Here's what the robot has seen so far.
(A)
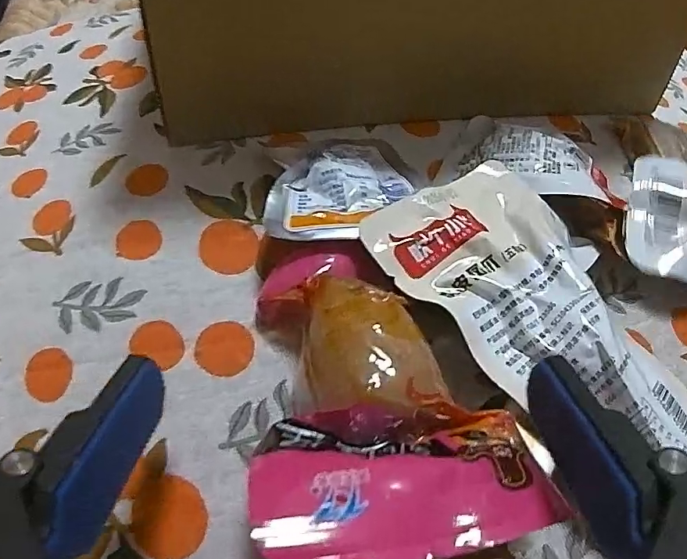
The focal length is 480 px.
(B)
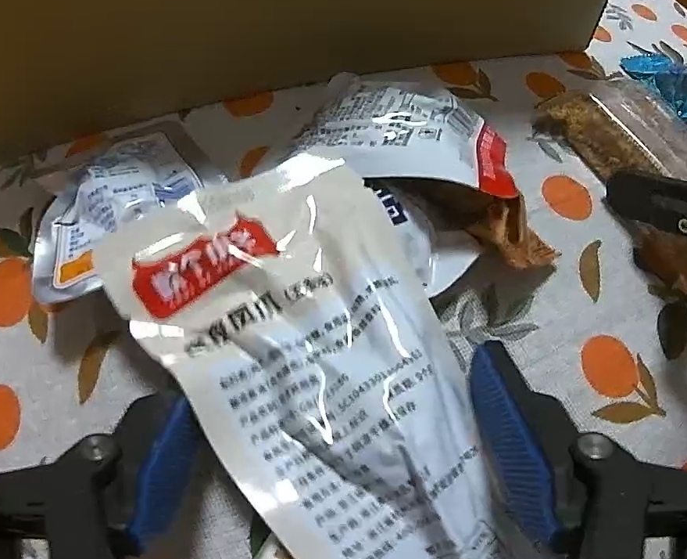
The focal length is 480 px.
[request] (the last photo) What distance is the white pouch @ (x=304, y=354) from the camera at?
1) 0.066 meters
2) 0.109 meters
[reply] 2)
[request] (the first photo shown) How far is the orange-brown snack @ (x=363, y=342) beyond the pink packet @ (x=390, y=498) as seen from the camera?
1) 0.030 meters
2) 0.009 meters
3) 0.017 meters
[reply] 1)
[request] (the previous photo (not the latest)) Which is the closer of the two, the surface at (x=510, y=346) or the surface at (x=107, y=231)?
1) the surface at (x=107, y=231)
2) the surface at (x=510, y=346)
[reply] 2)
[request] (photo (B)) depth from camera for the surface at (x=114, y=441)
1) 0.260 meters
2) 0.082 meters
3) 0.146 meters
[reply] 2)
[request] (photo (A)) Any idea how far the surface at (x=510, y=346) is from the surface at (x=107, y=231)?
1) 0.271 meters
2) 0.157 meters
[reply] 2)
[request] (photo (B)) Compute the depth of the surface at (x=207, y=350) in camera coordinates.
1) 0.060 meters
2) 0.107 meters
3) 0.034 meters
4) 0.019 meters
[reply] 2)
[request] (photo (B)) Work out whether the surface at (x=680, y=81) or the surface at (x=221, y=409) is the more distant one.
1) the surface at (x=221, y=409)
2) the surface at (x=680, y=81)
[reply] 2)
